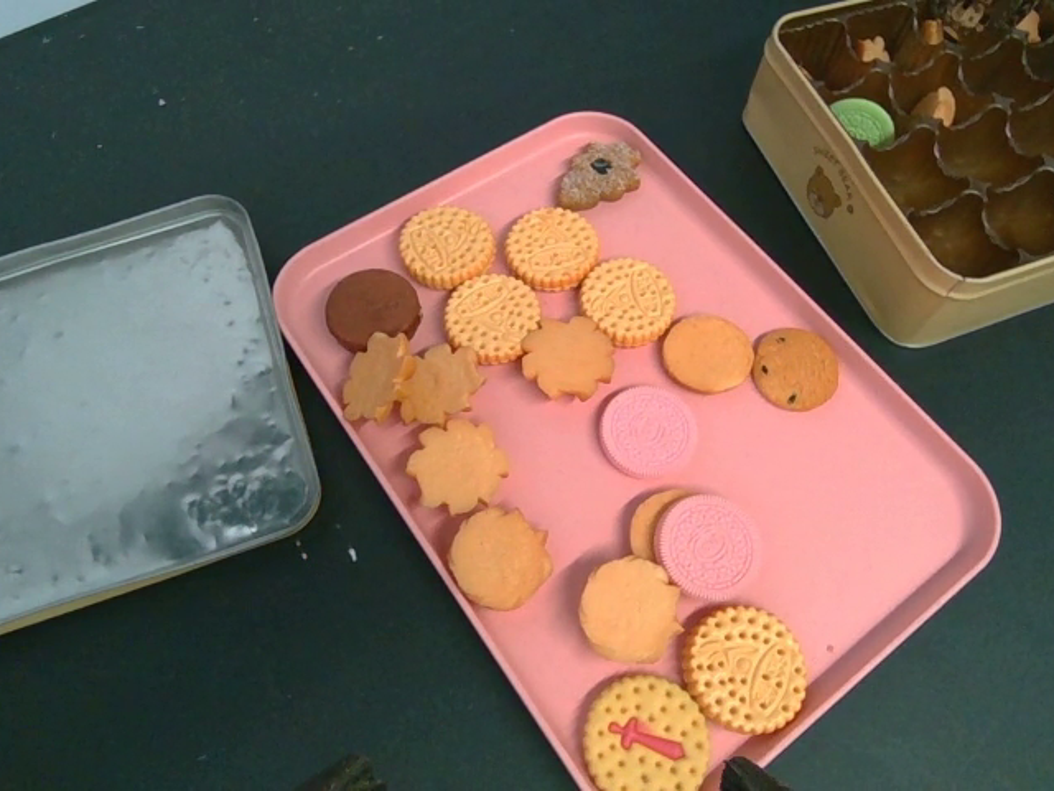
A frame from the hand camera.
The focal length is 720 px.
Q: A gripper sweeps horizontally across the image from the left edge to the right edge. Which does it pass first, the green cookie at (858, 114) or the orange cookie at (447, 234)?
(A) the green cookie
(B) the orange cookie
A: B
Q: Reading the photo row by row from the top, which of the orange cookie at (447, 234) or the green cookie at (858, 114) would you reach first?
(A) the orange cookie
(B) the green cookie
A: B
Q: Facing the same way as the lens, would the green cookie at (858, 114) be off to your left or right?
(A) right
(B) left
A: A
